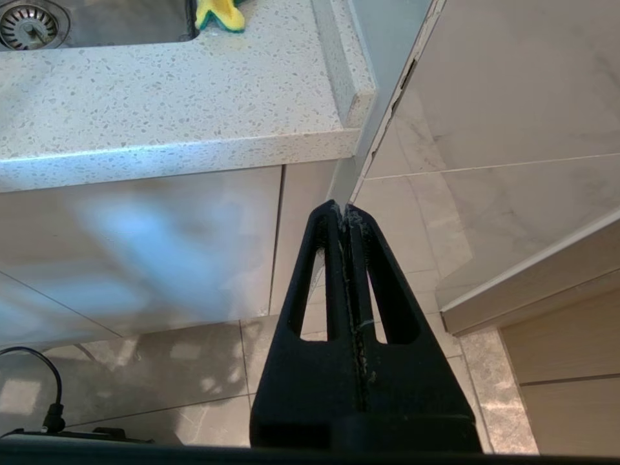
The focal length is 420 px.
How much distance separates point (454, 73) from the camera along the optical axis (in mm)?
254

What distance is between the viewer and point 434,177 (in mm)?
379

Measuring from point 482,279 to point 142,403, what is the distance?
804 millimetres

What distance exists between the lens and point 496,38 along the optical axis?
0.236 meters

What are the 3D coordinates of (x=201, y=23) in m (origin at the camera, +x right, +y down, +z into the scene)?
(-0.088, -0.167, 0.331)

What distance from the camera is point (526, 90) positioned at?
28.3 centimetres

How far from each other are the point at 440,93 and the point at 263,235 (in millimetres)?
318

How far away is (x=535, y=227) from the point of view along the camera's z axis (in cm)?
56.0

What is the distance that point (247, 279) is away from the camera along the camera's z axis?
705mm

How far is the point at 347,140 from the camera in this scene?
33.1 cm

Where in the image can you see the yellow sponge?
(220, 15)

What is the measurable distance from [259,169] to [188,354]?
75.6 cm

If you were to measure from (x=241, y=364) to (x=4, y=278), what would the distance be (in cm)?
59.5

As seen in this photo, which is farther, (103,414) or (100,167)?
(103,414)

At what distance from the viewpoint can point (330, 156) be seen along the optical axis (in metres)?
0.345

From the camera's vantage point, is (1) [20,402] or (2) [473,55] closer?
(2) [473,55]

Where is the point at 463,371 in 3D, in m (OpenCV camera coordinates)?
(0.392, 0.359, 1.071)

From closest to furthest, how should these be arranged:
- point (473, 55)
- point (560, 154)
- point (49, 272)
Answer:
point (473, 55), point (560, 154), point (49, 272)
